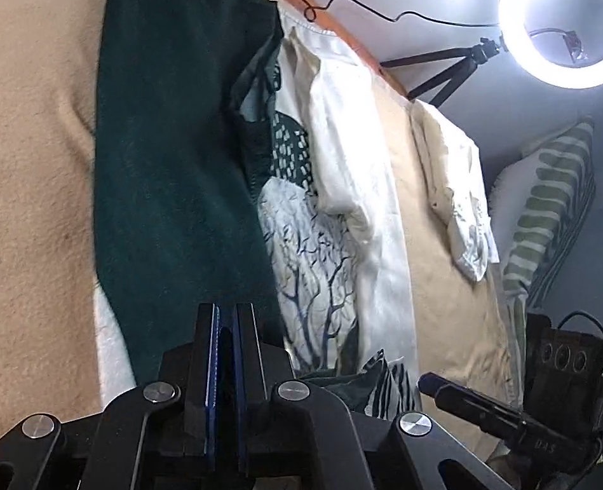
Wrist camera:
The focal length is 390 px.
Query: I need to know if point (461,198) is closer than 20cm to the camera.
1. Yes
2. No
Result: 2
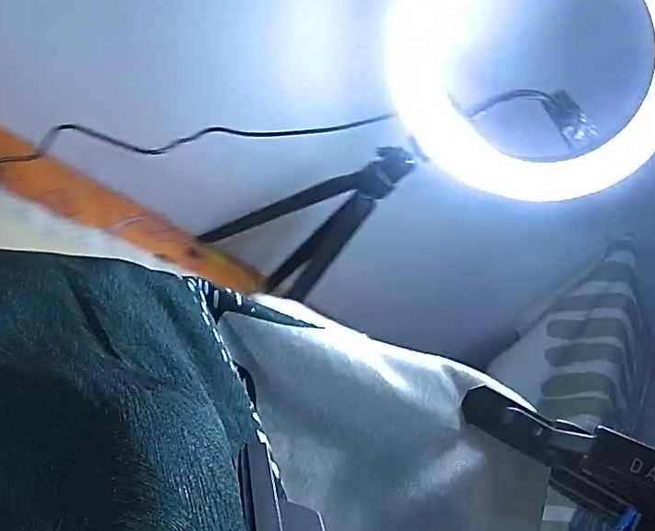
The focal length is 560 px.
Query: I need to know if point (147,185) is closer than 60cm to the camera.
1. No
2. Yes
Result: 2
